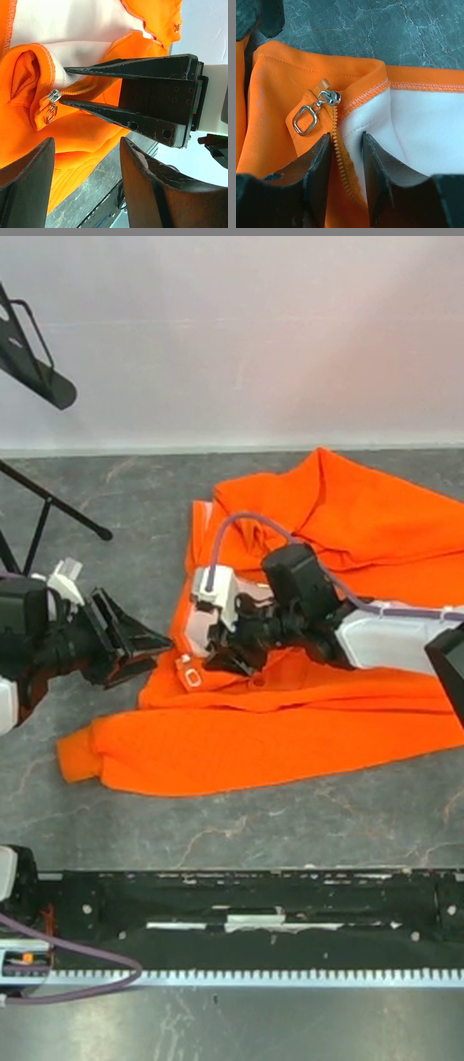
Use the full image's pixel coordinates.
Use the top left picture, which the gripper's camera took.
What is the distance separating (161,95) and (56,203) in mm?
206

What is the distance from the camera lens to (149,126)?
194 millimetres

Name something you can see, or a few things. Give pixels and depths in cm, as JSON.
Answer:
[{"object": "slider", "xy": [53, 97], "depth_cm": 18.2}]

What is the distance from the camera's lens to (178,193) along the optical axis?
53mm

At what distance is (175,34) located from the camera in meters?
0.603

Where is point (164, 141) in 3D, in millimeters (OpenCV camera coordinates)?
(44, 24, 187)

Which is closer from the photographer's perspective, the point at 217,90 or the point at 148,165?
the point at 148,165

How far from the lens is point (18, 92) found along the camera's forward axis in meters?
0.181

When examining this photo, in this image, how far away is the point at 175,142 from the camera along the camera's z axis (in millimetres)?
182

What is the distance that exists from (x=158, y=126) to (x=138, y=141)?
44.9cm

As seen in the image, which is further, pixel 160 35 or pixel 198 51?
pixel 198 51

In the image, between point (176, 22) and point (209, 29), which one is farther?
point (209, 29)

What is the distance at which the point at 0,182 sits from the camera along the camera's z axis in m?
0.066

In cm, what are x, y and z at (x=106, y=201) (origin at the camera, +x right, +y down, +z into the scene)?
(-1.9, 20.7, 48.7)

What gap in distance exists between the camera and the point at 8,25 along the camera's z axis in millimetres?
170

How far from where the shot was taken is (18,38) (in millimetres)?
183

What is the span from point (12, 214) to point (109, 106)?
153mm

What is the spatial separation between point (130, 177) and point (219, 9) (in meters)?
0.783
